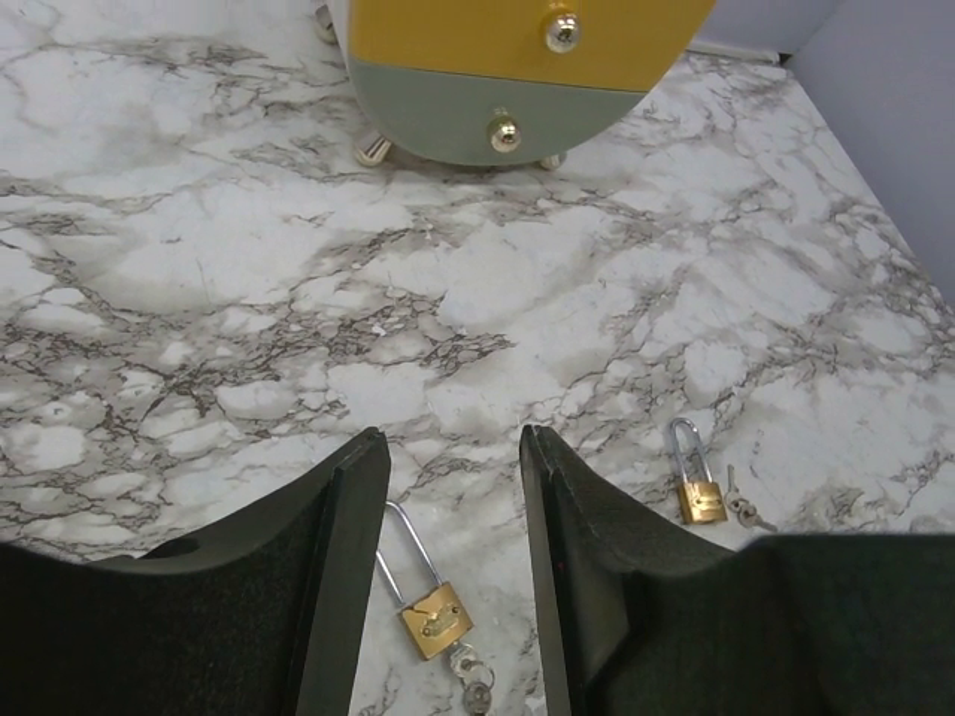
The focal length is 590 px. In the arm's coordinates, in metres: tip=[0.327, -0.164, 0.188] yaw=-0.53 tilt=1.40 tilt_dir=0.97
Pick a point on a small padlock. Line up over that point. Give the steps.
Small padlock: pixel (702, 498)
Where the gripper would land: (342, 564)
Offset right in the picture ≈ 0.226 m
Offset up in the picture ≈ 0.053 m
Picture right, in the arm's axes = (cos(yaw), sin(yaw)) = (cos(-0.53), sin(-0.53)) = (0.863, -0.506)
Picture up, in the arm's axes = (-sin(yaw), cos(yaw)) = (0.506, 0.863)
Move = offset right × picture right + offset up × picture up = 0.226 × (0.863, -0.506) + 0.053 × (0.506, 0.863) = (0.222, -0.069) m
Goal = tip + move = (0.327, -0.164) + (0.222, -0.069) = (0.549, -0.233) m
Distance to move = √(0.222² + (-0.069)²) = 0.232 m
Lined up before moving (within 0.02 m)? 0.232 ≥ 0.02, so no
